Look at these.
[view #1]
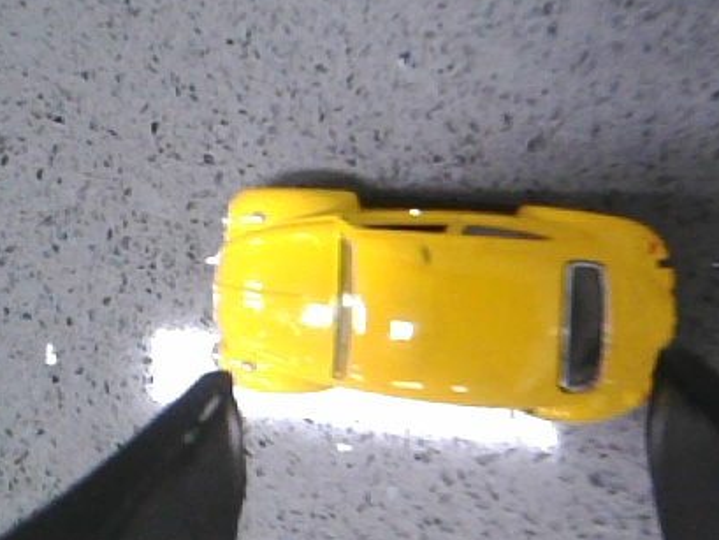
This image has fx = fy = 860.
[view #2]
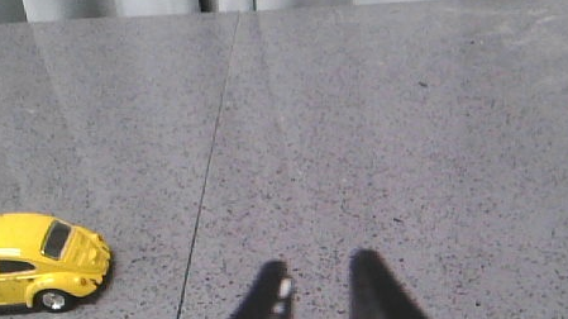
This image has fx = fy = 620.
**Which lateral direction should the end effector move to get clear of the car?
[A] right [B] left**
[A] right

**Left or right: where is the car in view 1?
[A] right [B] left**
[A] right

